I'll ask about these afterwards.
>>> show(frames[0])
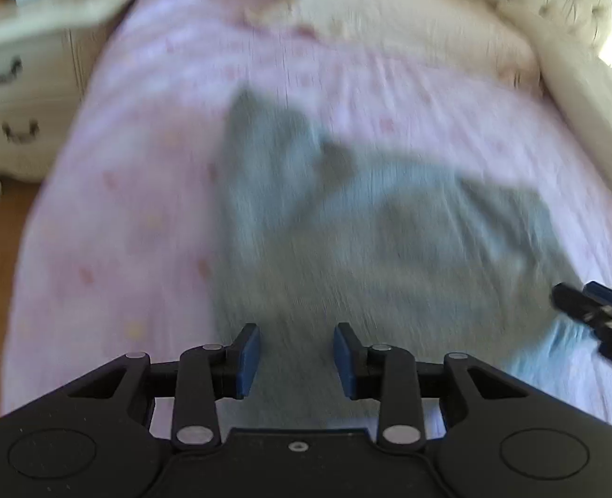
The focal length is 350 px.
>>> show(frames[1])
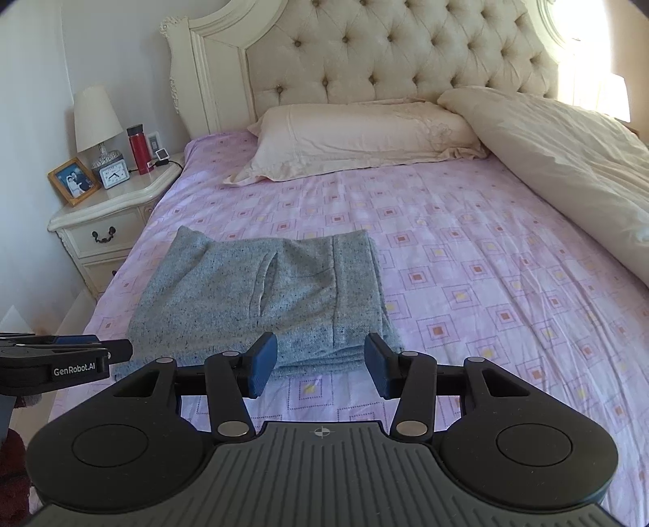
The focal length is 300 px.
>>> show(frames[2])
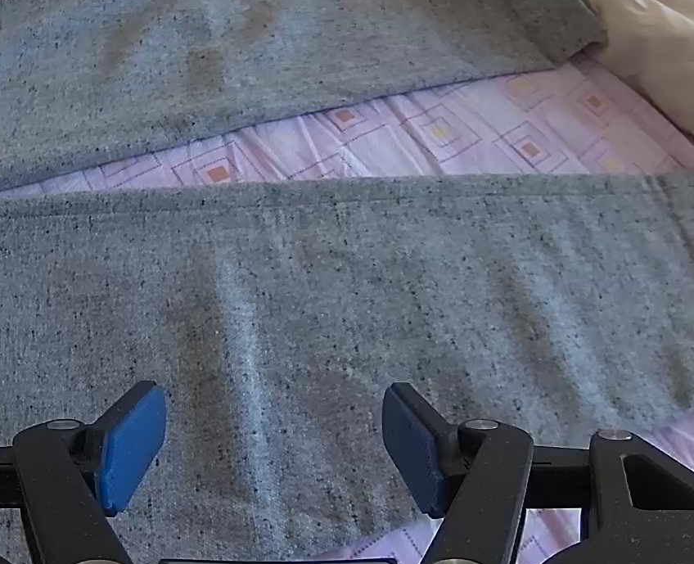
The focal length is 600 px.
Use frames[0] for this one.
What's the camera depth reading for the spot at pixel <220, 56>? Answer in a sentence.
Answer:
The spot at pixel <220, 56> lies at roughly 38.3 cm from the camera.
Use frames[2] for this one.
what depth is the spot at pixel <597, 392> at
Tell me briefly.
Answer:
The spot at pixel <597, 392> sits 25.0 cm from the camera.
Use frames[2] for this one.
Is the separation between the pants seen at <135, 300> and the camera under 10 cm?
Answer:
no
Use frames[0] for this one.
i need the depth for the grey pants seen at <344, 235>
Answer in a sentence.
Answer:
Judging by eye, the grey pants seen at <344, 235> are 21.1 cm from the camera.
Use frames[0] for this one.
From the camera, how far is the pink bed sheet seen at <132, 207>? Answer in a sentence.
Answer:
The camera is separated from the pink bed sheet seen at <132, 207> by 24.0 cm.
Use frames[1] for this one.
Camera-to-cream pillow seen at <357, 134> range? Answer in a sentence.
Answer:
Relative to the camera, the cream pillow seen at <357, 134> sits at a depth of 67.1 cm.
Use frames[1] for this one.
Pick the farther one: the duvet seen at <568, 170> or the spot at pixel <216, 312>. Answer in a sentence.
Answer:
Measured from the camera, the farther of the duvet seen at <568, 170> and the spot at pixel <216, 312> is the duvet seen at <568, 170>.
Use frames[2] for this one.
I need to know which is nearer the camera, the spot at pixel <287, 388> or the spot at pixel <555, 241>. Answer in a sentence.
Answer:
Weighing the spot at pixel <287, 388> against the spot at pixel <555, 241> for camera distance, the nearer is the spot at pixel <287, 388>.
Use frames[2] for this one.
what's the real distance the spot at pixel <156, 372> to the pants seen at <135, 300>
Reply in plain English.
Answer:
Straight-line distance, the spot at pixel <156, 372> to the pants seen at <135, 300>: 3.5 cm.
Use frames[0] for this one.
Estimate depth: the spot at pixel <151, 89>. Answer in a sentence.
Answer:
In camera coordinates, the spot at pixel <151, 89> has a depth of 32.0 cm.
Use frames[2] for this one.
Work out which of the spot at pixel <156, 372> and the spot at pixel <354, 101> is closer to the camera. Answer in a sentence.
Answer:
Weighing the spot at pixel <156, 372> against the spot at pixel <354, 101> for camera distance, the nearer is the spot at pixel <156, 372>.
